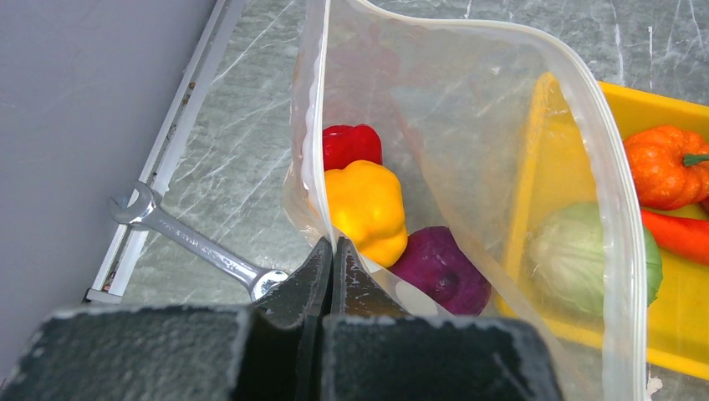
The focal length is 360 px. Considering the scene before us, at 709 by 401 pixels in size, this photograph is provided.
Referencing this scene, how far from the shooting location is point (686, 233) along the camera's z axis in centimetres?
33.0

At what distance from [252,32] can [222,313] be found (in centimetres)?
47.8

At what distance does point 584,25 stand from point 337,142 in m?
0.37

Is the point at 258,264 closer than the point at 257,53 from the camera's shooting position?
Yes

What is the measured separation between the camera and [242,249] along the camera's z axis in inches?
14.35

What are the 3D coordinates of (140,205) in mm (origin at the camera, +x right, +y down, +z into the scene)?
(-222, 3, 374)

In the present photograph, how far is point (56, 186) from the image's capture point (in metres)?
0.33

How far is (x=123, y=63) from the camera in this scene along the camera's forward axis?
36.7cm

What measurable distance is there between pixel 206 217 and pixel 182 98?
0.545 feet

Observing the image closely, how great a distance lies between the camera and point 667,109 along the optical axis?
339mm

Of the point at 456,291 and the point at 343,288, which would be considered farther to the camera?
the point at 456,291

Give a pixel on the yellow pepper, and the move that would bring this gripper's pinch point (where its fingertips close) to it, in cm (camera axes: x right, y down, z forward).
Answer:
(365,209), offset (1.4, -1.3, 9.0)

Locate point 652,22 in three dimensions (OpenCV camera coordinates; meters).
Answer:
(0.372, -0.225, 0.444)

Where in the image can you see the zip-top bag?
[468, 109]

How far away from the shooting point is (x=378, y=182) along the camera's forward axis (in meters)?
0.25

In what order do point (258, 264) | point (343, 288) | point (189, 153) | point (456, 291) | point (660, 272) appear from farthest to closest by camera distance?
point (189, 153) → point (258, 264) → point (660, 272) → point (456, 291) → point (343, 288)

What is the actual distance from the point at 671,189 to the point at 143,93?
0.54m

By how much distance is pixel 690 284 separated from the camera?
1.147 feet

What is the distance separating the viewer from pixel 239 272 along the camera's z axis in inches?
13.88
